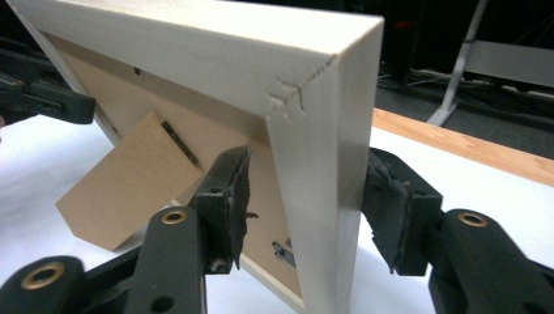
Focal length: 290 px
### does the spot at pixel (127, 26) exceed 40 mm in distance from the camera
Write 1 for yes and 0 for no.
1

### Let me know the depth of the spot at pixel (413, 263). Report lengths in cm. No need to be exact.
It's roughly 8 cm from the lens.

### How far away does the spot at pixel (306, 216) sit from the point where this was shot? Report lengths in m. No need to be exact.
That's 0.09 m.

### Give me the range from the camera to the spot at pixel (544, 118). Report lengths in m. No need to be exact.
That's 1.51 m.

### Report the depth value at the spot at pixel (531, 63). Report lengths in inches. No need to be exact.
It's 51 in away.

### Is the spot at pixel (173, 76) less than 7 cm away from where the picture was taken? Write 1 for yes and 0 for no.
0

